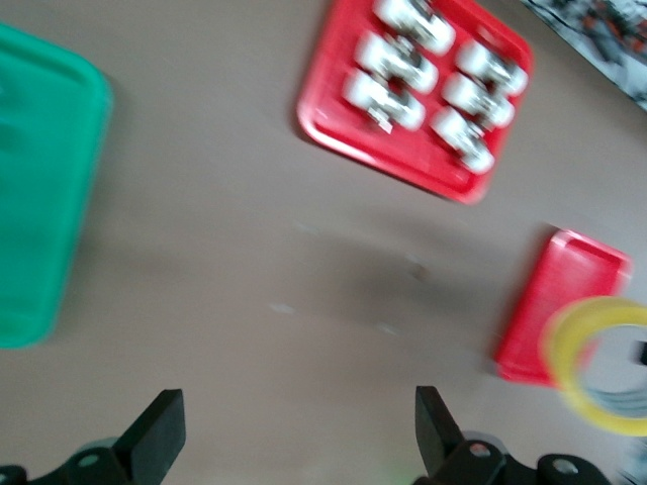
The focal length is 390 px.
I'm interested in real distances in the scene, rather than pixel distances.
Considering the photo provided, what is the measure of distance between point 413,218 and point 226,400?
0.413 metres

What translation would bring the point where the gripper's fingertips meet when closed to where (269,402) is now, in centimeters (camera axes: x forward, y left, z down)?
(47.1, 8.3, 19.1)

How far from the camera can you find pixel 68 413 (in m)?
0.518

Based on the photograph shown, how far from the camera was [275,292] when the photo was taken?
58.4 cm

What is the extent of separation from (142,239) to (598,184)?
846 millimetres

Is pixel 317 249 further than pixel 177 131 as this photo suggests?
Yes

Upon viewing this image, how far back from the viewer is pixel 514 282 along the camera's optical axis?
77.3 centimetres

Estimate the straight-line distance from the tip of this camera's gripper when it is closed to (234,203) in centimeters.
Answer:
39.8

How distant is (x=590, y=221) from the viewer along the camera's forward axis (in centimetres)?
80.9

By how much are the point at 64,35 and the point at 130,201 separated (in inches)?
7.23

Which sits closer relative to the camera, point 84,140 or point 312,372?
point 84,140

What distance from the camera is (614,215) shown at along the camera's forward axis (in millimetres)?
832

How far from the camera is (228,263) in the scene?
1.788 feet

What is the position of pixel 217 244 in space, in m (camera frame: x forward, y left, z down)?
(0.532, 0.148, -0.004)

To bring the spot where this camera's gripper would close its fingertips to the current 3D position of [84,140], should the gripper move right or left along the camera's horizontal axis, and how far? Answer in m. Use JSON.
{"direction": "left", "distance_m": 0.254}

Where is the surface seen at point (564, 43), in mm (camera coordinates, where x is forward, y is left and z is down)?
(658, -403, -344)

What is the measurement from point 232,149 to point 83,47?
18.7cm

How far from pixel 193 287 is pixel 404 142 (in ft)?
1.220

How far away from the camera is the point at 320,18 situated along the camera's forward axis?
0.502 m

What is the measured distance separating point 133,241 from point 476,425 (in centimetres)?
78.6

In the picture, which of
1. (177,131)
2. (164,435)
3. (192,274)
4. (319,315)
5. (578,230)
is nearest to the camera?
(164,435)

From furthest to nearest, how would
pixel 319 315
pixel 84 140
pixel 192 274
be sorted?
pixel 319 315, pixel 192 274, pixel 84 140

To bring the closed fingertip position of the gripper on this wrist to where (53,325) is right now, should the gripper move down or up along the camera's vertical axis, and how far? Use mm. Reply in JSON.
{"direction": "down", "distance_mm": 36}

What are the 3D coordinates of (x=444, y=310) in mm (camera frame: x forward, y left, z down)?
(724, -217, 118)

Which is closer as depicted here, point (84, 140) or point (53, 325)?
point (84, 140)

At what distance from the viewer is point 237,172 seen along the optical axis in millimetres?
516

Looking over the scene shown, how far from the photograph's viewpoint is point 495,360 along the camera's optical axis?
2.680 feet
